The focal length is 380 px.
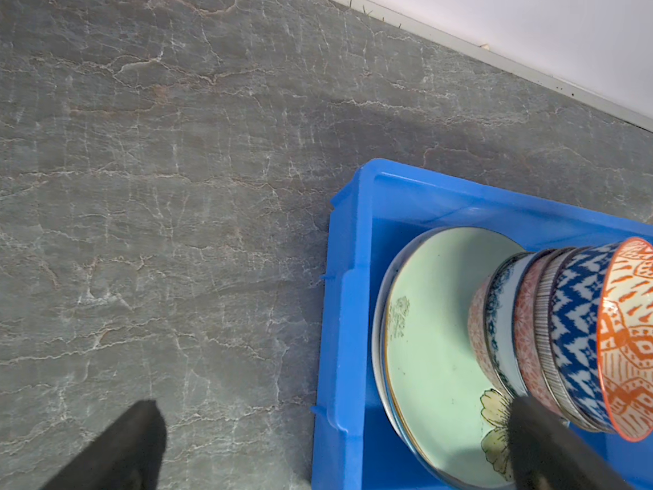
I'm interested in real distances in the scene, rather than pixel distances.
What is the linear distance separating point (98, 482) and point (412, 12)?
19.44 inches

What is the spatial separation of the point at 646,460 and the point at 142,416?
500 millimetres

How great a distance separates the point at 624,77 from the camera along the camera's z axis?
1.735ft

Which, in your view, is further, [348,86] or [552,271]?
[348,86]

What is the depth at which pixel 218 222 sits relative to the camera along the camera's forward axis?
0.325 metres

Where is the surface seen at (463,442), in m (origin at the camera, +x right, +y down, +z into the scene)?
(0.111, 0.148, 0.330)

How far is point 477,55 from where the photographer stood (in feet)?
1.531

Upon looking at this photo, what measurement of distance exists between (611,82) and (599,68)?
0.142 ft

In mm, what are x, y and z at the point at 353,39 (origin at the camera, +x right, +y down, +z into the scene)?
(30, -210, 401)

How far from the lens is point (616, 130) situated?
54.3 centimetres

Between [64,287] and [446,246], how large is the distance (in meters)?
0.306

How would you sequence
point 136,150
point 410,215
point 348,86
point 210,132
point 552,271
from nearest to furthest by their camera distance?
point 552,271, point 136,150, point 210,132, point 410,215, point 348,86

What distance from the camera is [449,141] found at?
1.402 ft

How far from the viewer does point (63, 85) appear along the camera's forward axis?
0.968ft

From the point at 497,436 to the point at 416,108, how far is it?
306mm

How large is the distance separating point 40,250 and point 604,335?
0.422 meters

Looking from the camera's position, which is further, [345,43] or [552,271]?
[345,43]

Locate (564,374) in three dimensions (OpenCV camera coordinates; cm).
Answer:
(14.6, 7.3, 24.4)

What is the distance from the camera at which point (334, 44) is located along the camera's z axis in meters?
0.392

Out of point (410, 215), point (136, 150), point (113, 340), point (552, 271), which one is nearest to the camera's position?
point (552, 271)

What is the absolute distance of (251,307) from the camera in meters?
0.326

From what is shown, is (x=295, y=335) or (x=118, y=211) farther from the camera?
(x=295, y=335)

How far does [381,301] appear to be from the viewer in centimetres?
32.8
